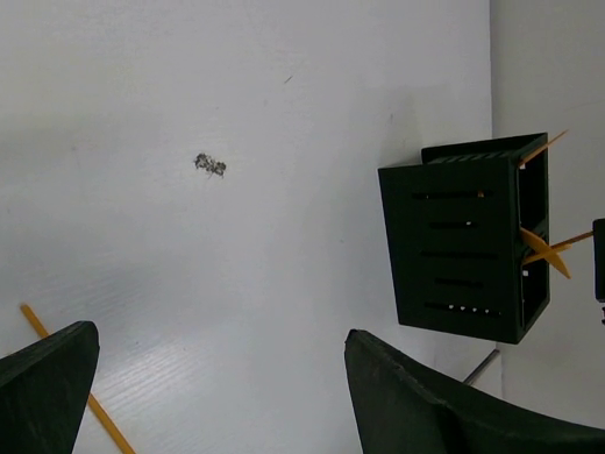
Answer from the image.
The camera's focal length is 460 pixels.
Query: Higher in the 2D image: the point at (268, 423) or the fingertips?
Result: the fingertips
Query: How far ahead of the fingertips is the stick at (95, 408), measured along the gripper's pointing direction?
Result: roughly 42 millimetres
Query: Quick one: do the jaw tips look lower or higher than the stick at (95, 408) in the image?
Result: higher
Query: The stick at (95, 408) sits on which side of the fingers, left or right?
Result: left
